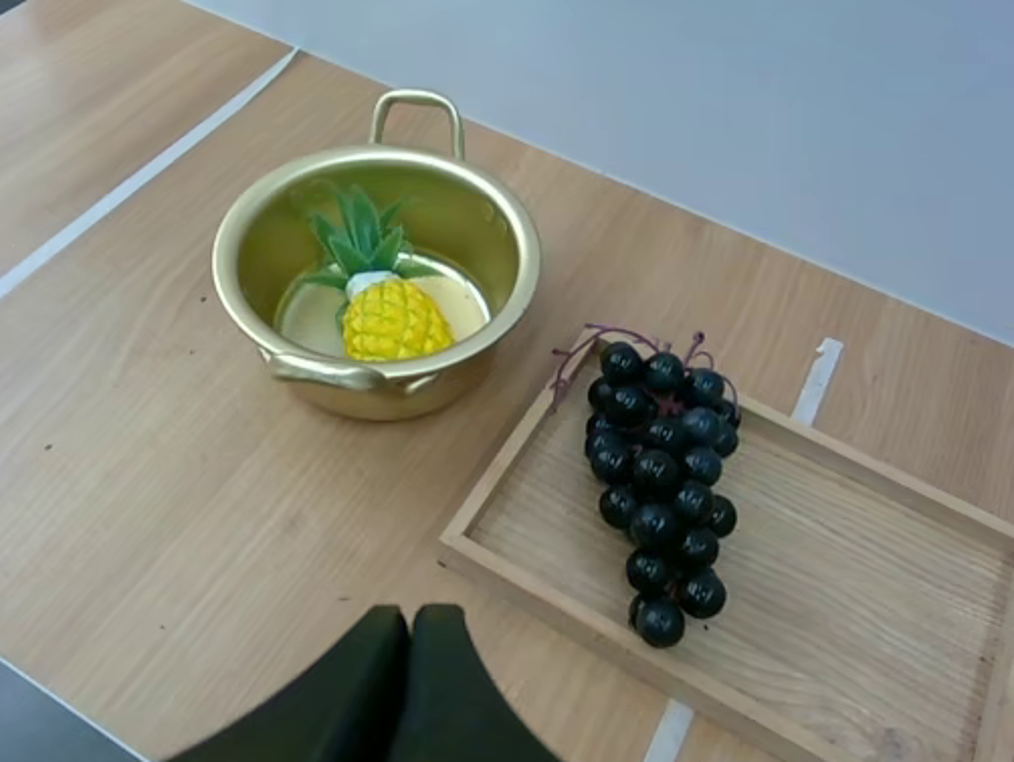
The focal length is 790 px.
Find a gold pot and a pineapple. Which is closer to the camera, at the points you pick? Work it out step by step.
Gold pot: pixel (467, 227), depth ~ 45.6 cm
Pineapple: pixel (390, 320), depth ~ 39.1 cm
Depths: 39.1 < 45.6
Closer: pineapple
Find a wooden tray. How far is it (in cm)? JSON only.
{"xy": [867, 651], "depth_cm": 36.4}
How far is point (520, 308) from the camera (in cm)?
38.4
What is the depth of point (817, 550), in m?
0.391
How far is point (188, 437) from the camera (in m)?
0.413
